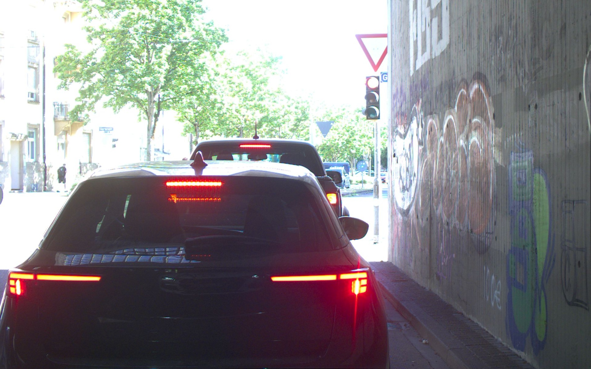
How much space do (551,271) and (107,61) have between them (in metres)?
51.4

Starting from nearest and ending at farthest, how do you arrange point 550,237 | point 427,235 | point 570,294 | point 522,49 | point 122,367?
point 122,367, point 570,294, point 550,237, point 522,49, point 427,235

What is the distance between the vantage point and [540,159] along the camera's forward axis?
739 centimetres

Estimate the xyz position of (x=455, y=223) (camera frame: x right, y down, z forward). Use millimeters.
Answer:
(1675, 440, 10927)

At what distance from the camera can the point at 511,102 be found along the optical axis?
8.30 meters

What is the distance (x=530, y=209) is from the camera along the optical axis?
25.2 feet

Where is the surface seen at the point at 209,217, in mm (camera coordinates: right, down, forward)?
(-360, 155, 4538)

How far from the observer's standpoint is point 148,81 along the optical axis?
53.7m

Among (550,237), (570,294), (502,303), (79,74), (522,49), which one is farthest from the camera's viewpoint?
(79,74)

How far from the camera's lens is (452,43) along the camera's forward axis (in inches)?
431

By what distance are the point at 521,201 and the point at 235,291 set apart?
417 centimetres

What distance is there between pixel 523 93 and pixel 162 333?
4501mm

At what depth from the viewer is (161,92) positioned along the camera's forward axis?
5843cm

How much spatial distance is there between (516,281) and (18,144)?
5090cm

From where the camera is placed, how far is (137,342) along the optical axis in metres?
4.29

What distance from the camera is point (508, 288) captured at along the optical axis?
841 cm

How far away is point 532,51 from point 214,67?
161ft

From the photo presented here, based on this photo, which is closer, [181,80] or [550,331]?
[550,331]

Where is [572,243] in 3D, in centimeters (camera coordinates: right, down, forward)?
(177, 39, 670)

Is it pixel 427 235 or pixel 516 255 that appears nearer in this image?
pixel 516 255

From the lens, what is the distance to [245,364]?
422 cm

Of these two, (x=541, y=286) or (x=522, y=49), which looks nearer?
(x=541, y=286)

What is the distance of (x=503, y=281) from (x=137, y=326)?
486 centimetres
